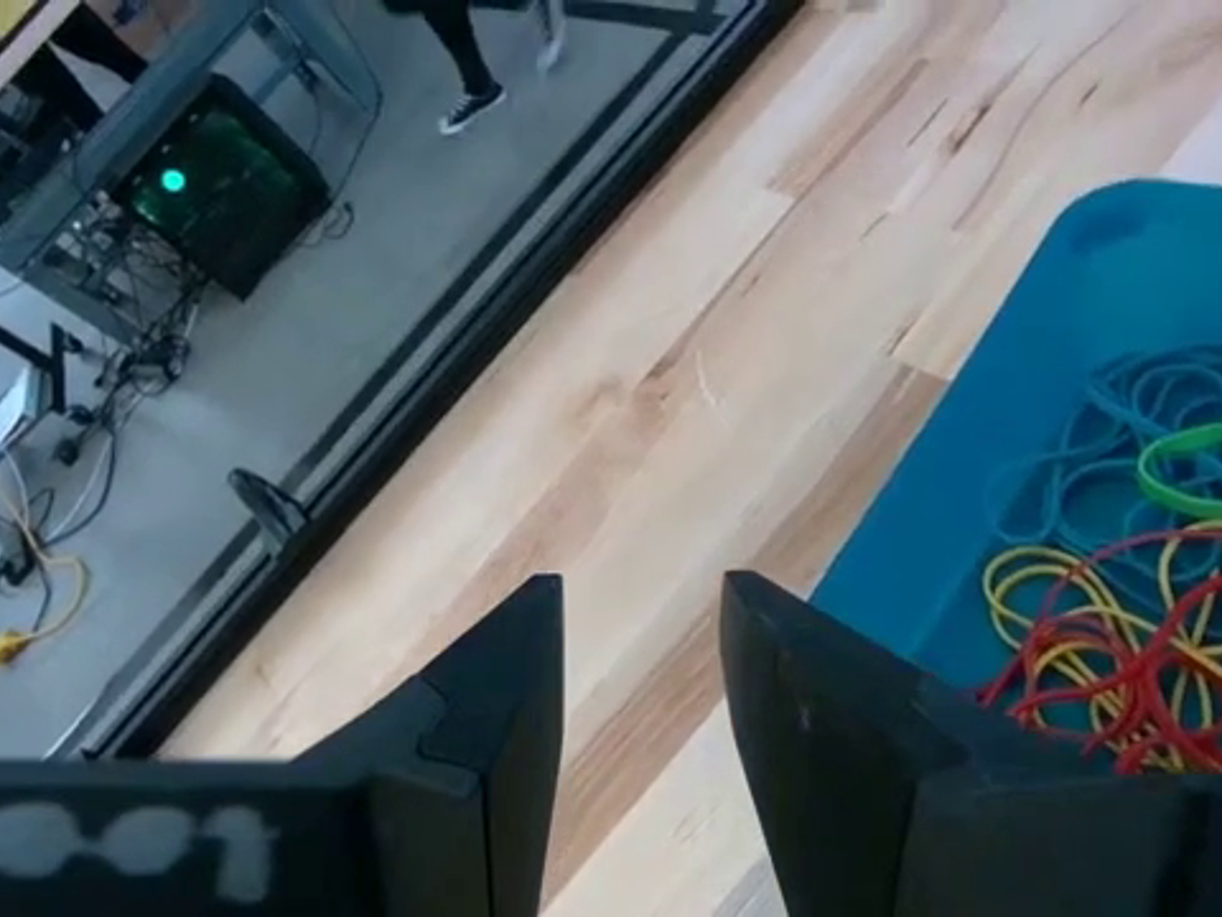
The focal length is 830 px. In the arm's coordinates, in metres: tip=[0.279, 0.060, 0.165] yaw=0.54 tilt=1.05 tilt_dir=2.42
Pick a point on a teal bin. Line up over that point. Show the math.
Teal bin: pixel (1174, 266)
Going straight down, the gripper lands at: (895, 843)
Gap right in the picture ~ 0.118 m
Gap up in the picture ~ 0.140 m
Picture right, in the arm's axes = (cos(yaw), sin(yaw)) = (cos(0.54), sin(0.54)) = (0.858, 0.514)
Picture up, in the arm's axes = (-sin(yaw), cos(yaw)) = (-0.514, 0.858)
Move = gap right * picture right + gap up * picture up = 0.118 * (0.858, 0.514) + 0.140 * (-0.514, 0.858) = (0.029, 0.181) m
Goal = tip + move = (0.279, 0.060) + (0.029, 0.181) = (0.308, 0.241) m
Distance to move = sqrt(0.029**2 + 0.181**2) = 0.183 m
Lined up already (within 0.02 m)? 0.183 >= 0.02, so no
